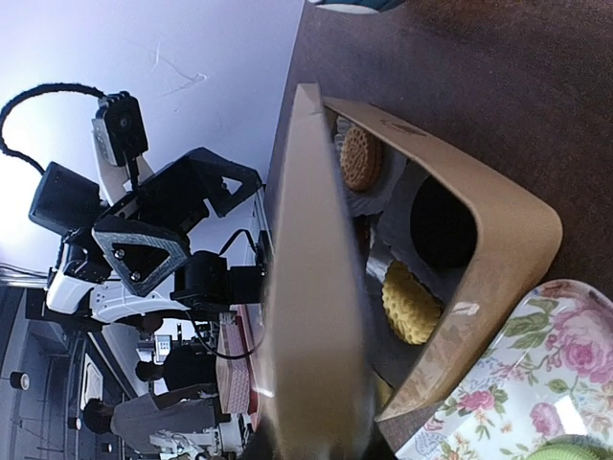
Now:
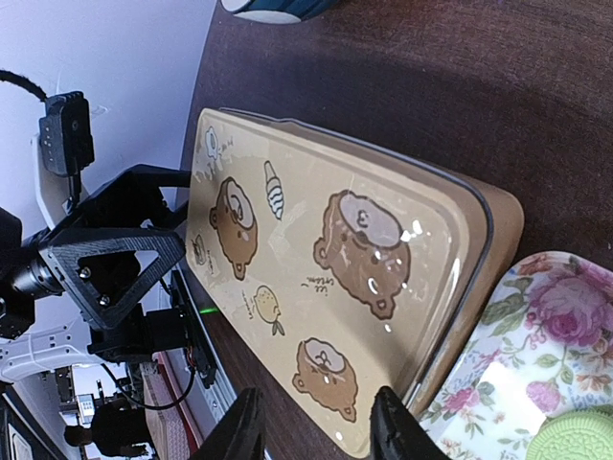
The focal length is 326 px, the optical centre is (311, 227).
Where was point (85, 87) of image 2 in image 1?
[185, 56]
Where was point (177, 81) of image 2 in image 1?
[275, 53]
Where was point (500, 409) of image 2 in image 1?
[508, 420]
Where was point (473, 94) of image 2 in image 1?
[534, 103]
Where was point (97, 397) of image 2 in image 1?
[175, 339]
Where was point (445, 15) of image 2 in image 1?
[514, 16]
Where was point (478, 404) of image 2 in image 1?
[491, 409]
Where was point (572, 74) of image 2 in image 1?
out of view
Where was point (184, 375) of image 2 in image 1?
[258, 329]
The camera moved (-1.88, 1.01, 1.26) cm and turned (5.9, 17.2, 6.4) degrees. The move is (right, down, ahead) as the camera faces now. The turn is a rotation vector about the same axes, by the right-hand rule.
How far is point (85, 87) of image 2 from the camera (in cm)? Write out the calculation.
Same point in image 1: (185, 56)
Lens distortion: too large to triangulate
Depth by eye ≈ 37.1 cm
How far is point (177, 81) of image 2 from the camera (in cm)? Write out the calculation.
Same point in image 1: (275, 53)
Lens distortion: too large to triangulate
Depth by eye ≈ 44.3 cm
